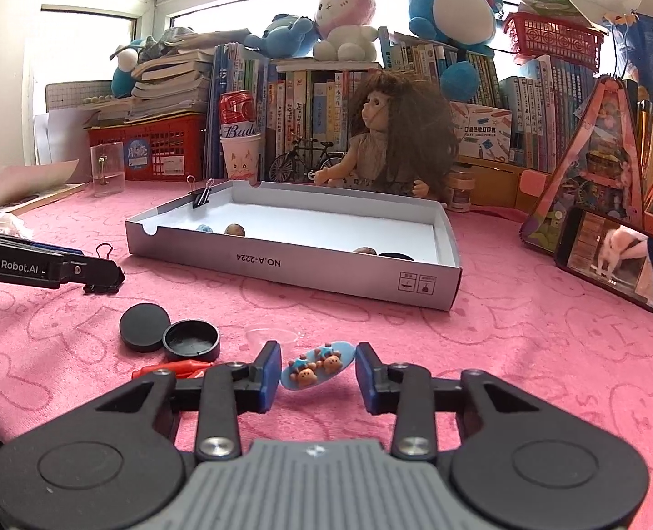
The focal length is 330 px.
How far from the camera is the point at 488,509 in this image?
37 millimetres

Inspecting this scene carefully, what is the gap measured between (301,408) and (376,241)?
9.54 inches

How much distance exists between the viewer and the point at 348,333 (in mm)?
213

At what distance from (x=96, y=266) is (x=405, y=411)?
21.0 cm

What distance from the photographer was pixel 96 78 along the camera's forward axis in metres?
0.68

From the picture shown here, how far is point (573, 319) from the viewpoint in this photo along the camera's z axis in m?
0.23

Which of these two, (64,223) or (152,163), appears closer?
(64,223)

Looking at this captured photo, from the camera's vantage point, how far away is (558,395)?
6.08 inches

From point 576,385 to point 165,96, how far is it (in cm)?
80.3

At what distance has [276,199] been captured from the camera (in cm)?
47.5

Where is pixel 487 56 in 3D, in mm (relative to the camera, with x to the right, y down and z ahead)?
(316, -405, 512)

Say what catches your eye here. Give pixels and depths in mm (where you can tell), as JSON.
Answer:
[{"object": "blue bear hair clip", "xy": [317, 369], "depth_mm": 144}, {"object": "clear cup", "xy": [271, 334]}]

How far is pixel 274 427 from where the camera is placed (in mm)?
140

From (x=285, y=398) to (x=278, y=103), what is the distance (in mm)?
614

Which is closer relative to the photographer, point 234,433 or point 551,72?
point 234,433

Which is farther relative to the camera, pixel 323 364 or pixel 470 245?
pixel 470 245

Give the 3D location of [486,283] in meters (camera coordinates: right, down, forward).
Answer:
(0.147, 0.017, 0.287)

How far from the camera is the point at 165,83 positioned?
59.7 centimetres
